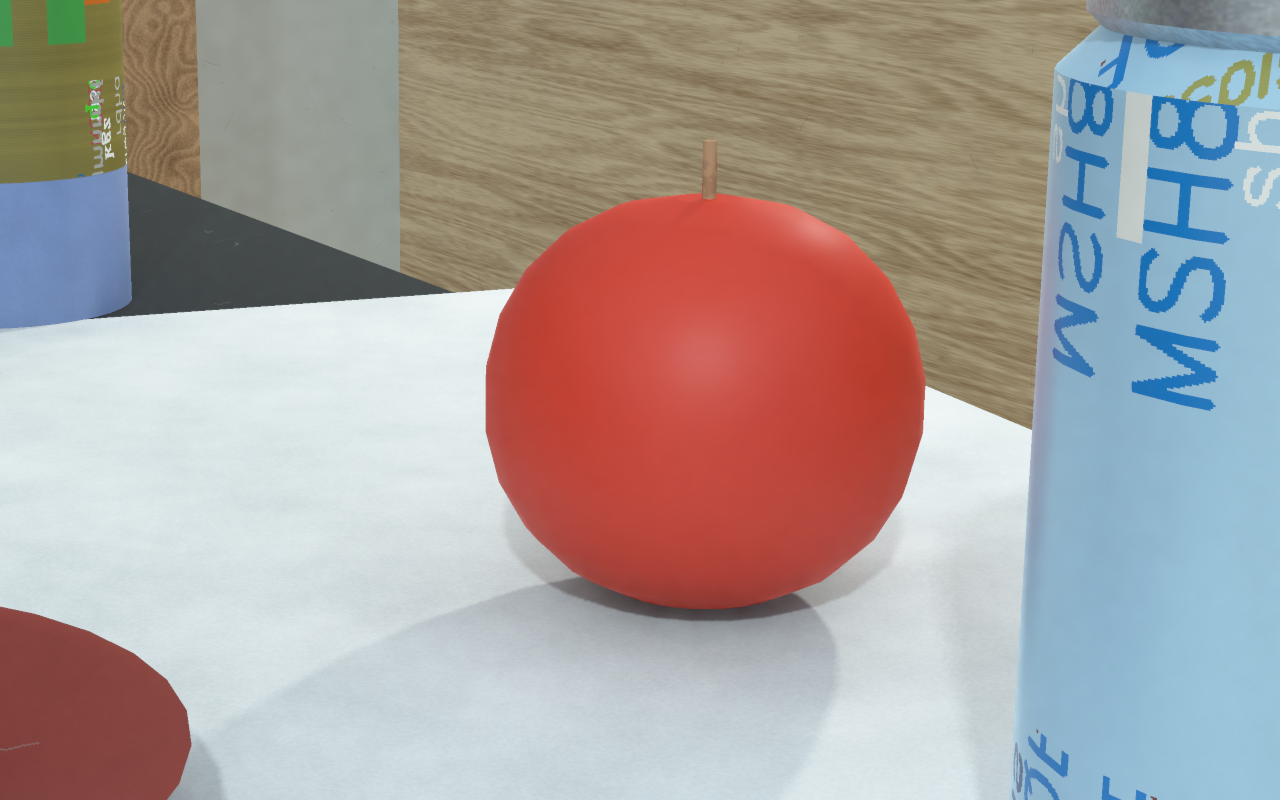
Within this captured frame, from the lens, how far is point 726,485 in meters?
0.374

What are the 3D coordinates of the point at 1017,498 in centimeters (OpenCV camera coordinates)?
(8.0, 2.1, 48.2)

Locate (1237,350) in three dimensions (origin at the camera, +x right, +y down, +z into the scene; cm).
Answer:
(6.2, -0.5, 23.7)

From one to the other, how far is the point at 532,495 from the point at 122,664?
0.288 ft

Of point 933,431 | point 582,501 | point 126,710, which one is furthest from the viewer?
point 933,431

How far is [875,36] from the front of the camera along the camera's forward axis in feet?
3.420

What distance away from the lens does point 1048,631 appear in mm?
267

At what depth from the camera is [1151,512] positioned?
248 mm

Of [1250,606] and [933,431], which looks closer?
[1250,606]

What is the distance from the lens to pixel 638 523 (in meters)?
0.379

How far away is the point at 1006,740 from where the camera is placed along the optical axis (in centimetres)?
35.3

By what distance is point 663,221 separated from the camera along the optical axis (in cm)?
38.9

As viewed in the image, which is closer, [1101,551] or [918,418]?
[1101,551]

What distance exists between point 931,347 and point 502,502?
587 millimetres

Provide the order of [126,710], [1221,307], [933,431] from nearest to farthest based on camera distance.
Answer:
[1221,307], [126,710], [933,431]

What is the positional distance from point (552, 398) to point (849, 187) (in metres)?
0.707

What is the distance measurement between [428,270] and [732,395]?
1.089 meters

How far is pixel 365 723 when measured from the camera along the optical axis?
1.164 ft

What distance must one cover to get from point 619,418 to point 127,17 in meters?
1.673

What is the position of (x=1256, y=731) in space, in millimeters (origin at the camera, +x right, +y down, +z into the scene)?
(66, 36, 244)

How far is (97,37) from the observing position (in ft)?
2.056

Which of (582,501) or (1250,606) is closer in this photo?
(1250,606)

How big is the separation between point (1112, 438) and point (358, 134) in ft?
10.213
